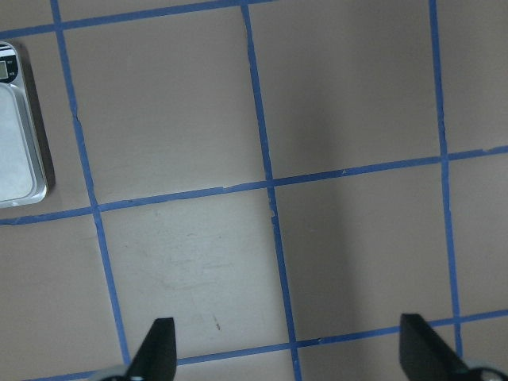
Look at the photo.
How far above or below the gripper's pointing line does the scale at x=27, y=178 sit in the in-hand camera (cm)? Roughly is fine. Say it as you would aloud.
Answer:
up: four centimetres
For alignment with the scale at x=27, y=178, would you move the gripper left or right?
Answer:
left
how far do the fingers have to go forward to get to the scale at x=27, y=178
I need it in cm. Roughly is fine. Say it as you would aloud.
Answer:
thirty centimetres
